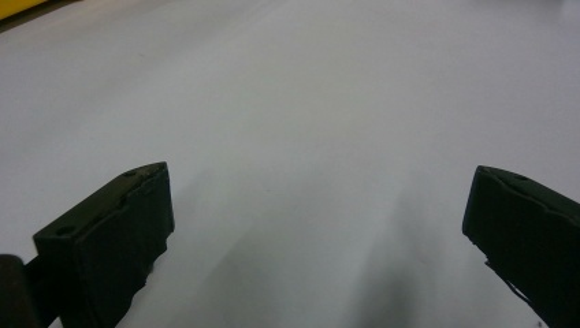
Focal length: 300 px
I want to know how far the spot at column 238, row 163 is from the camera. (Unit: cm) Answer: Estimated at 14.0 cm.
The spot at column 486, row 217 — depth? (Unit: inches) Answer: The camera is 3.2 in from the spot at column 486, row 217.
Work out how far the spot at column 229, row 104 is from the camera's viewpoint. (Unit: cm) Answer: Estimated at 16.4 cm.
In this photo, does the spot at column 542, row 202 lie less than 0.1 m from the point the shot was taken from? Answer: Yes.
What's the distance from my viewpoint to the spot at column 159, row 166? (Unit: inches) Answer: It's roughly 3.4 in from the lens.
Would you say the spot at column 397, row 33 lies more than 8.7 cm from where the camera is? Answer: Yes.
